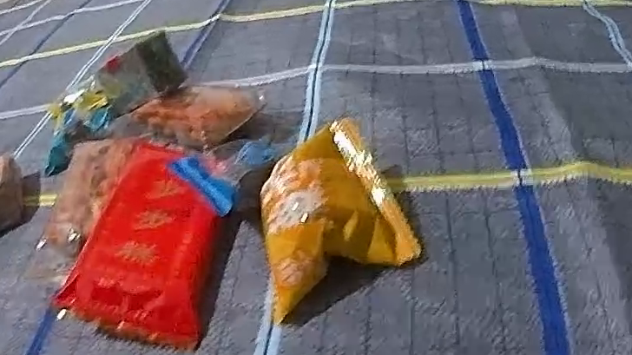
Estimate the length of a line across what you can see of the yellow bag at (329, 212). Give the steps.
Real size ≈ 5.6 cm
Edge pixels: (263, 243), (387, 185)
Apparent size = √((387 - 263)² + (243 - 185)²) = 137 px
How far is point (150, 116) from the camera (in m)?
0.30
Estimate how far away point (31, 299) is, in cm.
22.9
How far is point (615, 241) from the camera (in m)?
0.20
